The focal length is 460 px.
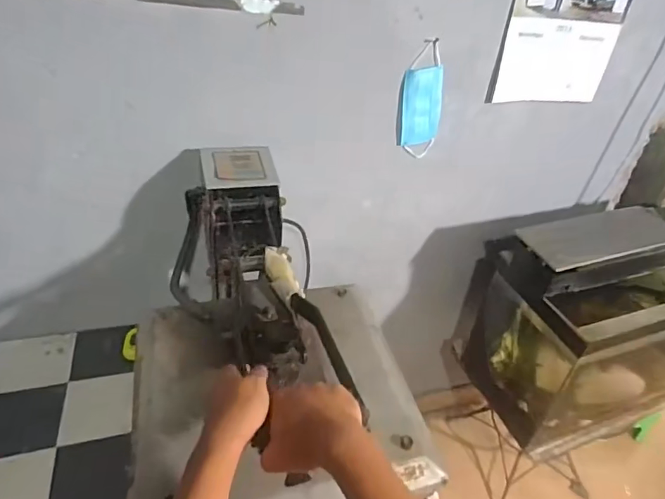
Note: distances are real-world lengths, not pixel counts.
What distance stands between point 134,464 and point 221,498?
24.8 cm

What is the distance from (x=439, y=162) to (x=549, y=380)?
1.979ft

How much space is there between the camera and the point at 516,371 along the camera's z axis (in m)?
1.23

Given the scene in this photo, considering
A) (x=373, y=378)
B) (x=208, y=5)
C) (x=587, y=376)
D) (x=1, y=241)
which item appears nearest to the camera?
(x=373, y=378)

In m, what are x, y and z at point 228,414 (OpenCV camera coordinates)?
(-0.094, 0.150, 0.438)

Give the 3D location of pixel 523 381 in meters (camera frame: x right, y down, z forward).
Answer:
(0.505, 0.347, 1.218)

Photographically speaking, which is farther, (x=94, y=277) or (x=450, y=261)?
(x=450, y=261)

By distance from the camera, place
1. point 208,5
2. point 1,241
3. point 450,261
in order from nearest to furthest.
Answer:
1. point 208,5
2. point 1,241
3. point 450,261

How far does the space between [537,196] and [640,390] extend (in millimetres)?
636

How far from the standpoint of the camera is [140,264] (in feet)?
3.33

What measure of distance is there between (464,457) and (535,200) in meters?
0.96

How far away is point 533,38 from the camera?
1.02 meters

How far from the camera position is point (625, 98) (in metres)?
1.24

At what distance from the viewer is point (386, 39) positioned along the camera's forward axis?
36.23 inches

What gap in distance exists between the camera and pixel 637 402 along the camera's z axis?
130.9 cm

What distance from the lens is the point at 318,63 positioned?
906mm

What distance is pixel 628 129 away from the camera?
4.256ft

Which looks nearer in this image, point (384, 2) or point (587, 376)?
point (384, 2)

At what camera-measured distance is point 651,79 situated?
120.3 centimetres

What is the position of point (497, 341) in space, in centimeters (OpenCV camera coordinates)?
(45.0, 24.9, 125.5)

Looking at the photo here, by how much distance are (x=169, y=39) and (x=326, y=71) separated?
11.72 inches

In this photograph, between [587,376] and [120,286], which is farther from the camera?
[587,376]

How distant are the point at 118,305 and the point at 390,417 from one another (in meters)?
0.66
